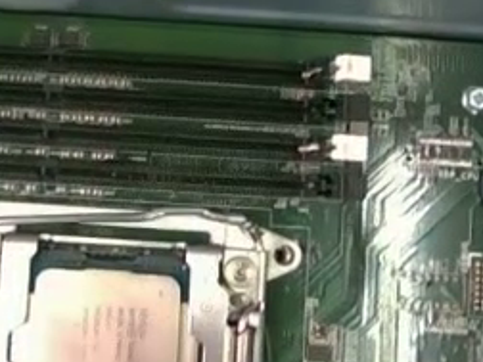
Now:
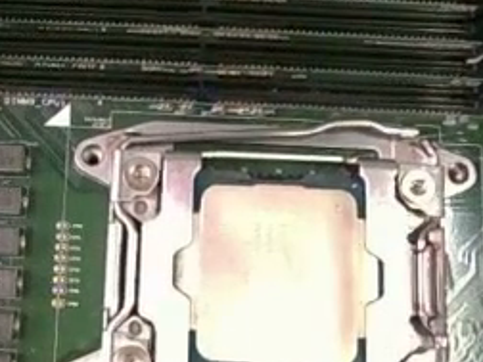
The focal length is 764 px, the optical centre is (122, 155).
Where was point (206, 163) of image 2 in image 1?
[42, 246]
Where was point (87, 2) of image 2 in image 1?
out of view
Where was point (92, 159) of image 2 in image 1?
out of view
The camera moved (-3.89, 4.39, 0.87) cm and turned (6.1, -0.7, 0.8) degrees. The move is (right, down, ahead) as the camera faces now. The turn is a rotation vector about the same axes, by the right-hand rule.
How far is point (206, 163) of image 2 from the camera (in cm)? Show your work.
Same point in image 1: (42, 246)
Lens distortion: small
With the camera's turn undone = (42, 246) rotated by (-6.1, 0.7, -0.8) degrees = (52, 331)
Parallax in y = 331 - 163 = 168 px
Pixels from centre = 331 - 155 = 176 px
Depth = (focal length * move down - pixels from centre * move ahead) / parallax = (764 * 4.39 - 176 * 0.87) / 168 = (3353.96 - 153.12) / 168 = 3200.84 / 168 = 19.1 cm
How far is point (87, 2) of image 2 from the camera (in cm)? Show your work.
Same point in image 1: out of view, so can't triangulate
Depth by eye: about 20.0 cm
